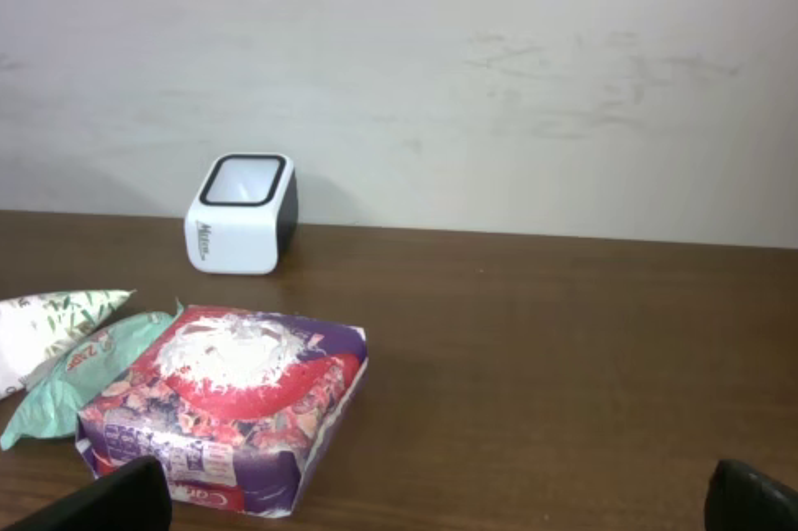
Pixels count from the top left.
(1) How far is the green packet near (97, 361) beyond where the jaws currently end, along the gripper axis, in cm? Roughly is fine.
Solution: about 21 cm
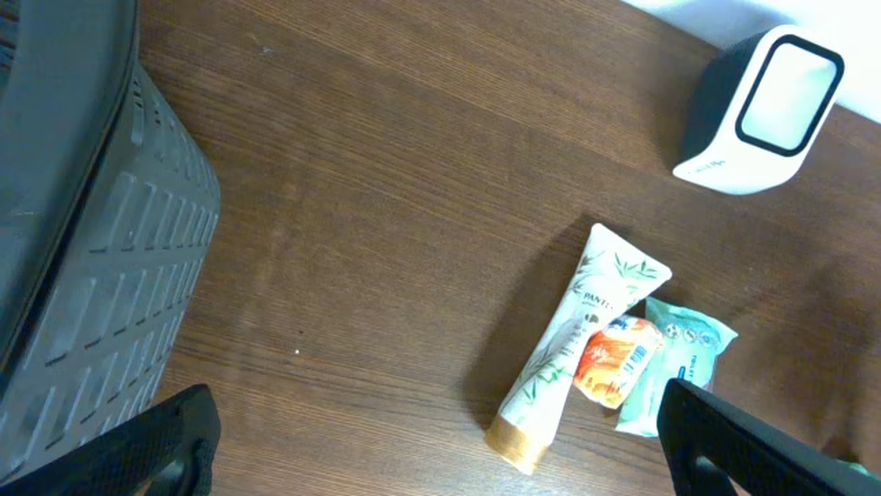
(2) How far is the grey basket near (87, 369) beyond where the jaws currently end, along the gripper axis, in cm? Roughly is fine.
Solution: about 6 cm
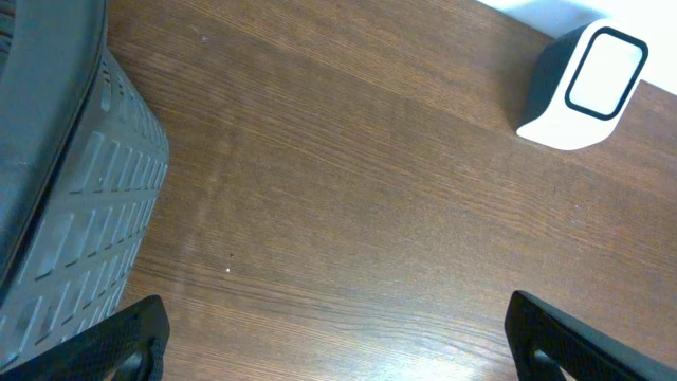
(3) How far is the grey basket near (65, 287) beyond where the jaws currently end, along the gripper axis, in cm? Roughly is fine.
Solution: about 6 cm
